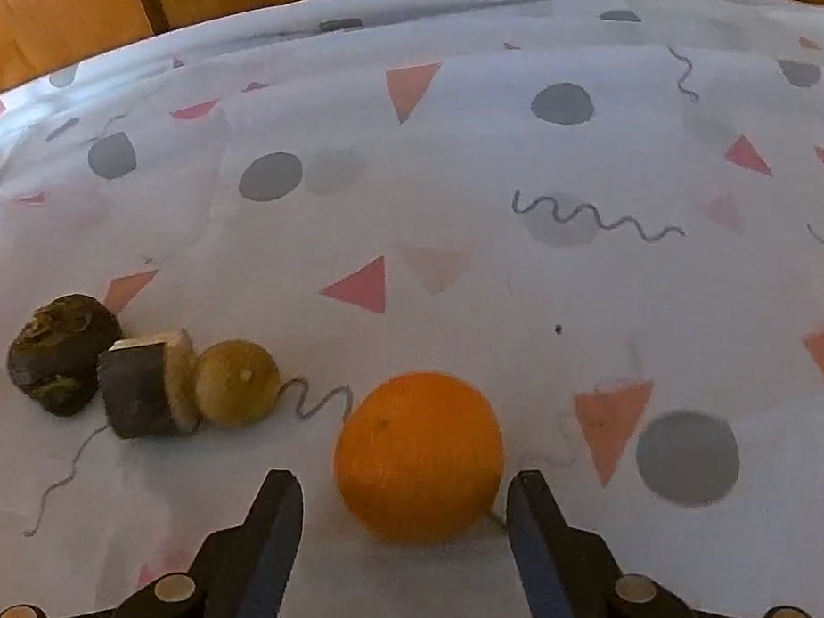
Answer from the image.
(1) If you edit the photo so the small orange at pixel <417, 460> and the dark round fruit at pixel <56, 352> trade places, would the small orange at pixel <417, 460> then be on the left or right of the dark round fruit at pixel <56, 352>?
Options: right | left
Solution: left
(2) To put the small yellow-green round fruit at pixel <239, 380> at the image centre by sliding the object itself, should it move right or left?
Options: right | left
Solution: right
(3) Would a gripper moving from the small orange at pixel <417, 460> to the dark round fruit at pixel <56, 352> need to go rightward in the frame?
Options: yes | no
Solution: no
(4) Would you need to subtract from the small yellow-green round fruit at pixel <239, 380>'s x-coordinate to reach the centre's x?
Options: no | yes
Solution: no
